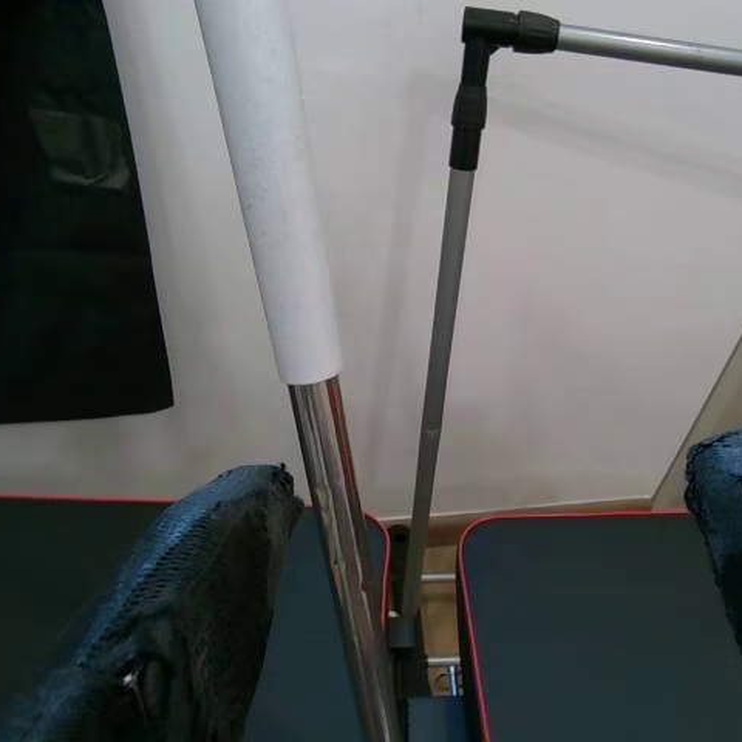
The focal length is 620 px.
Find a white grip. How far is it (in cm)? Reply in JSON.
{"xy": [248, 31], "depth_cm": 13.8}
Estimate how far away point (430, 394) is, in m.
0.61
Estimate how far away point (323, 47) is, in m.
0.50
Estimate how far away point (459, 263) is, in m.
0.53
